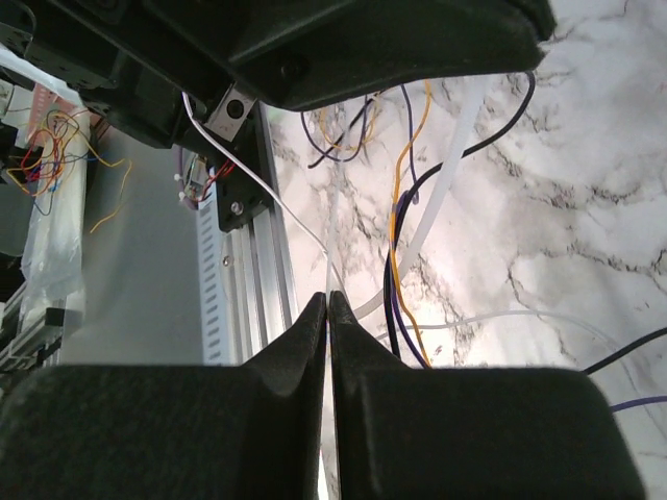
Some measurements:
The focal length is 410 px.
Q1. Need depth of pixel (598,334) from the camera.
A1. 18.4 centimeters

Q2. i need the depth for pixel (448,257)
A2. 24.1 centimeters

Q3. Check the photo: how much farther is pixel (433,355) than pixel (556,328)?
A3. 3.6 centimeters

